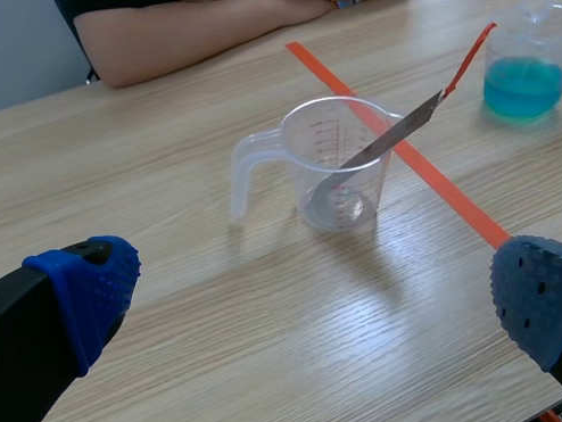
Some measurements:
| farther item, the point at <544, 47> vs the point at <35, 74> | The point at <35, 74>. |
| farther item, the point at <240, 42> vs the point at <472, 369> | The point at <240, 42>. |
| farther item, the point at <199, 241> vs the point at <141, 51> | The point at <141, 51>. |
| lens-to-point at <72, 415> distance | 30.5 cm. |
